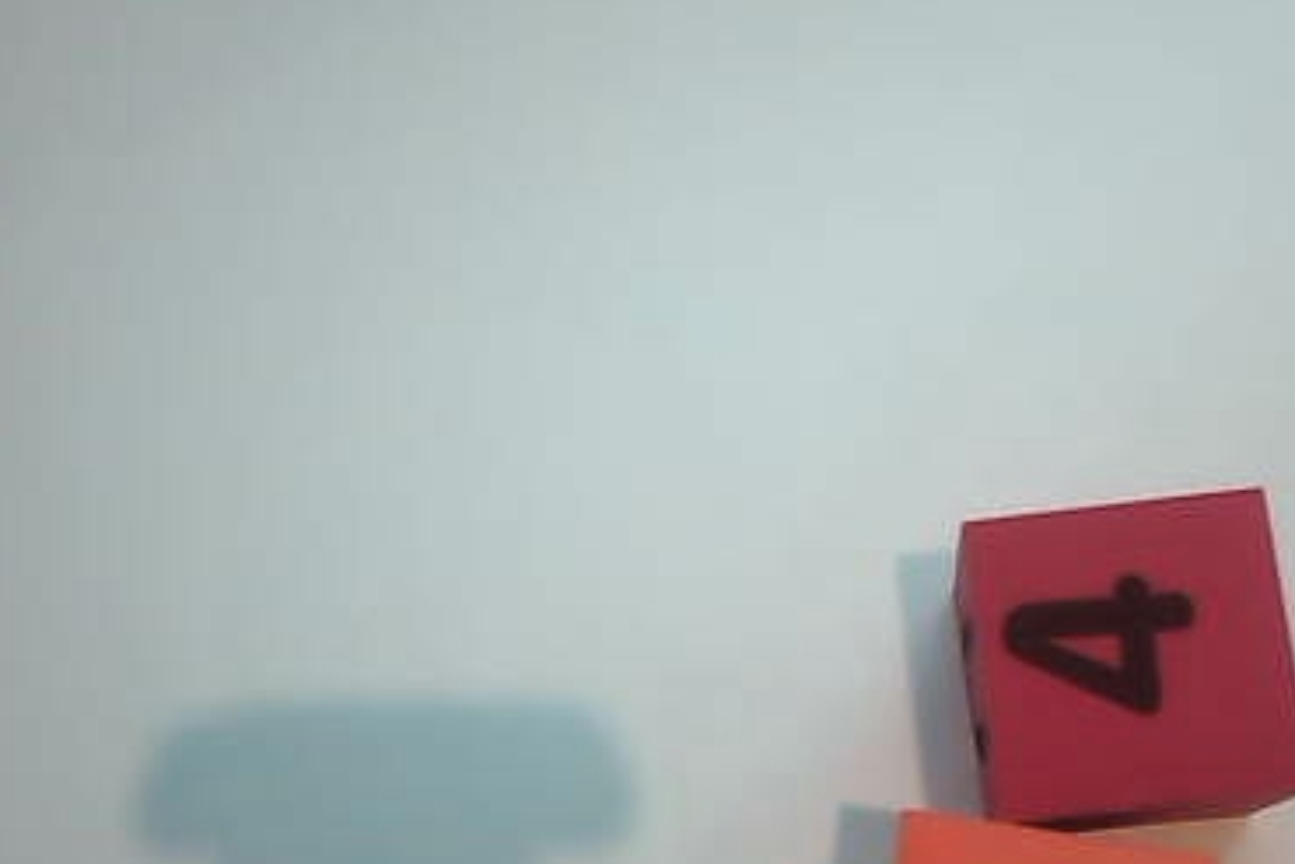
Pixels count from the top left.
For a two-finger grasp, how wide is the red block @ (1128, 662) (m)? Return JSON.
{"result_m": 0.051}
